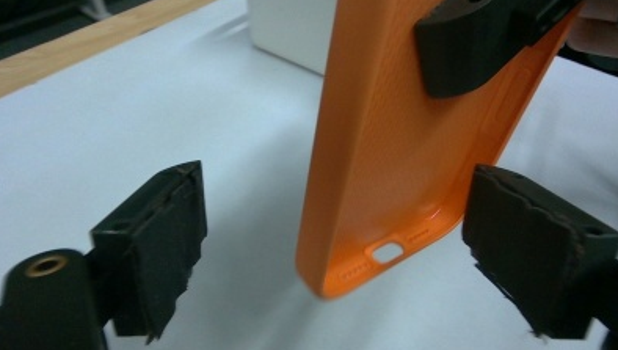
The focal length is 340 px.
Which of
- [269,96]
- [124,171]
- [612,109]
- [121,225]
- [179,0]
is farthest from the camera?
[179,0]

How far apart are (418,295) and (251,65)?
0.886ft

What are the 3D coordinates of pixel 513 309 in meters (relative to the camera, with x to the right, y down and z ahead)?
(0.126, 0.083, 0.211)

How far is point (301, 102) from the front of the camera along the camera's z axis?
1.054 feet

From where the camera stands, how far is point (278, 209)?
24.3 centimetres

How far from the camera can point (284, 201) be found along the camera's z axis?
247 mm

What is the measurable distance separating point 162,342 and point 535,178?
301mm

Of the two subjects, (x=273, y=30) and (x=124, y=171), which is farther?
(x=273, y=30)

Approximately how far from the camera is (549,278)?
0.235 ft

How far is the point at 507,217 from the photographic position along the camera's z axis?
0.083 metres

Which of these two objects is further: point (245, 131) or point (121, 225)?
point (245, 131)

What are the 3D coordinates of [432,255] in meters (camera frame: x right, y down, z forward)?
(0.083, 0.054, 0.230)

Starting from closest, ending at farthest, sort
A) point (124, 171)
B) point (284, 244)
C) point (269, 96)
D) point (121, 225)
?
point (121, 225) → point (284, 244) → point (124, 171) → point (269, 96)

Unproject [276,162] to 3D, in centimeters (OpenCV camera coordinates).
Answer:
(-2.6, -1.0, 27.1)

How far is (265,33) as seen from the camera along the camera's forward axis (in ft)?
1.140

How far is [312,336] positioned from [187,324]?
7.0 centimetres

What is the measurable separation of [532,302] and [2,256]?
269 millimetres

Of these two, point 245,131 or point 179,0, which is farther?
point 179,0

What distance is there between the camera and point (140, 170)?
0.255 metres

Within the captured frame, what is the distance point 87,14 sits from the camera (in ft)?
5.192

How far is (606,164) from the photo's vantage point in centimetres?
30.5

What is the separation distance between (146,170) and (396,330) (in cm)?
20.5

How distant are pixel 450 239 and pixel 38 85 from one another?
1.238ft
